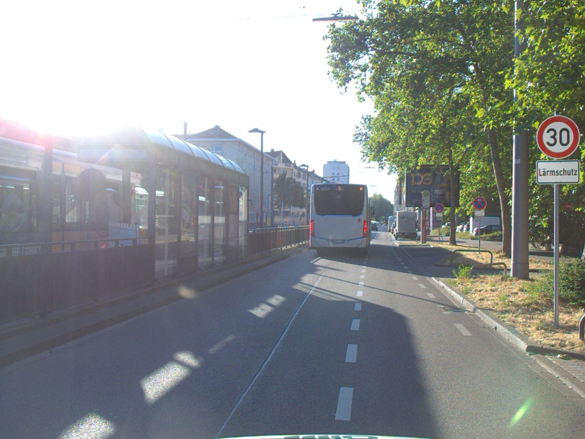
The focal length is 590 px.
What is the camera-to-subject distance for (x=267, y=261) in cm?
2004

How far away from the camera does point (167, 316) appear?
9.09 m

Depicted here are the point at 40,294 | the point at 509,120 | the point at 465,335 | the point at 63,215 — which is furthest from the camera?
the point at 63,215

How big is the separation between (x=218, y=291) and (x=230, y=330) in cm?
426

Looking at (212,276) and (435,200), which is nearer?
(212,276)

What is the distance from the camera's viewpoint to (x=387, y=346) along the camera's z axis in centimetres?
745

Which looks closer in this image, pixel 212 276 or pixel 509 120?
pixel 509 120

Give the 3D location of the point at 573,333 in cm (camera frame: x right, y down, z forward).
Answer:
(371, 143, 776)

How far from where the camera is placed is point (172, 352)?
22.4ft

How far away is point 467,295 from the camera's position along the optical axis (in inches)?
469

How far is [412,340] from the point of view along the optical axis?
7.74m

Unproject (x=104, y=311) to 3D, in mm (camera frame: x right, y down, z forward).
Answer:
(-2746, 1285, 8661)

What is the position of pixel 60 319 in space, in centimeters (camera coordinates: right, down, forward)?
(-299, 123, 765)

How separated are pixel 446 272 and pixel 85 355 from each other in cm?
1360

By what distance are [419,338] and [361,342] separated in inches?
33.7

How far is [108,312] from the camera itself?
8581mm

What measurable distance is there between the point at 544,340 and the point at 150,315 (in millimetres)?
5602

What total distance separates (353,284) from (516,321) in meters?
5.99

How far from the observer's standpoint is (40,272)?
296 inches

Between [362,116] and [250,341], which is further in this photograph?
[362,116]

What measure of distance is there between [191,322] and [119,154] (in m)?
4.31

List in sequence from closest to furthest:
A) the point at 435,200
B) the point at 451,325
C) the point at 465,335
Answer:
1. the point at 465,335
2. the point at 451,325
3. the point at 435,200

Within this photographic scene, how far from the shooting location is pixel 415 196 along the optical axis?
4160 centimetres
